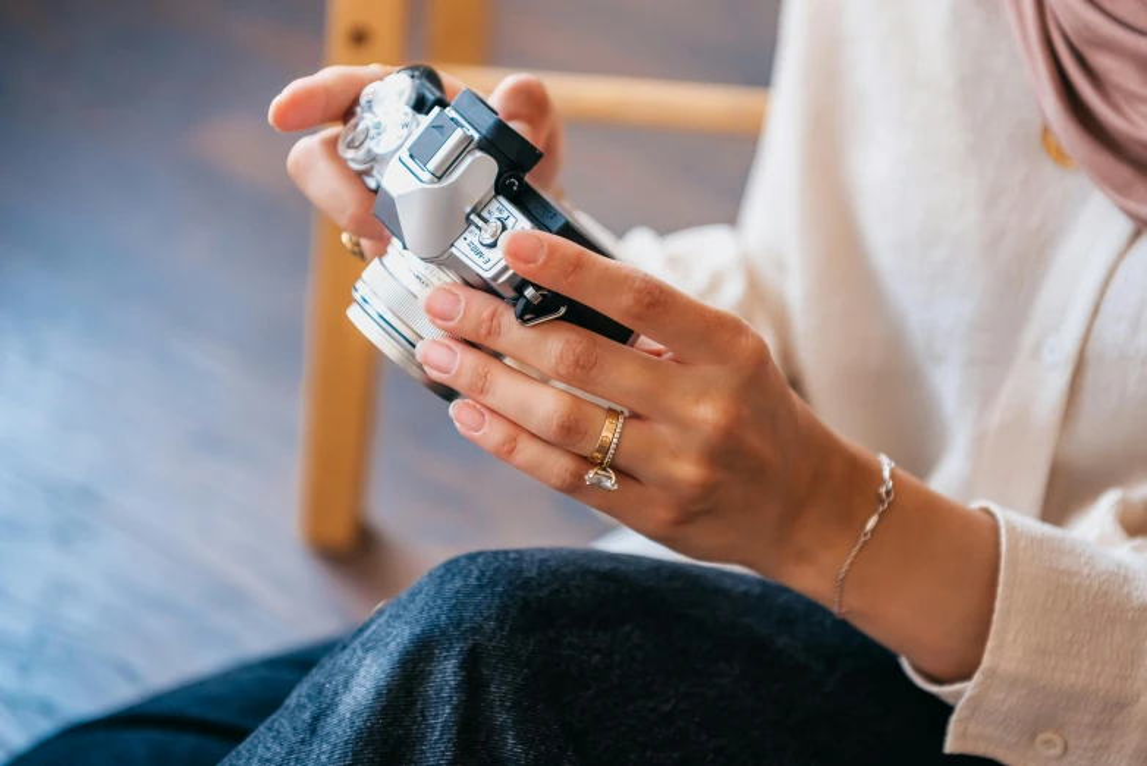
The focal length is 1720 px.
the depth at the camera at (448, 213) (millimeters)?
532
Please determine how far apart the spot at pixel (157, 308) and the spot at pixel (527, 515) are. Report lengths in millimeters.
306
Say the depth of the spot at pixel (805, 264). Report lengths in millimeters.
718
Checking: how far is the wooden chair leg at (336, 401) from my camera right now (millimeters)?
969
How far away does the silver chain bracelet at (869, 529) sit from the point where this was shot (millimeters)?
590
